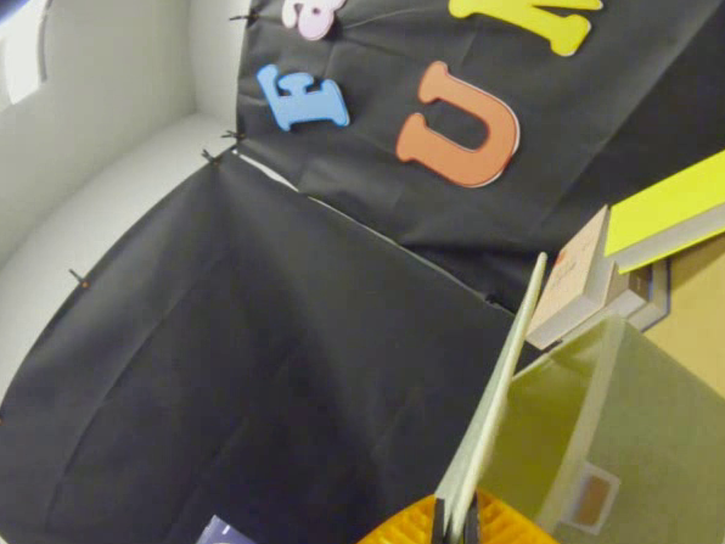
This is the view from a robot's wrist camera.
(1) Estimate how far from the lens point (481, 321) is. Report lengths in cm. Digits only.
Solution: 107.7
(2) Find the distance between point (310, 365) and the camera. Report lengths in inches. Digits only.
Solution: 41.0
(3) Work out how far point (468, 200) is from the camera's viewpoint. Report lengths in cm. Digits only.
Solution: 101.0
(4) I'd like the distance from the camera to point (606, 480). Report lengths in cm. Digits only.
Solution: 13.8
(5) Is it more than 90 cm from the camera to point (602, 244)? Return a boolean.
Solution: false
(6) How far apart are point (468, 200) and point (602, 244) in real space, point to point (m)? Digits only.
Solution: 0.515
